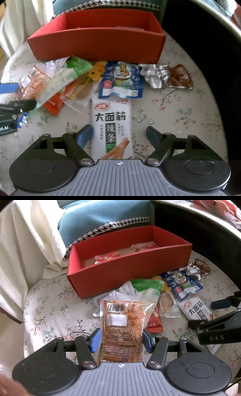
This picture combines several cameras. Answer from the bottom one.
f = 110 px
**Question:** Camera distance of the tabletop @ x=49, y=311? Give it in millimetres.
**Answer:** roughly 236 millimeters

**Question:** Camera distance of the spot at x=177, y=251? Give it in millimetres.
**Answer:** roughly 208 millimeters

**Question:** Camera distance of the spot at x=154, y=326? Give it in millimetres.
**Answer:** roughly 182 millimeters

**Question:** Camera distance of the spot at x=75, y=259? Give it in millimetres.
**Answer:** roughly 260 millimeters

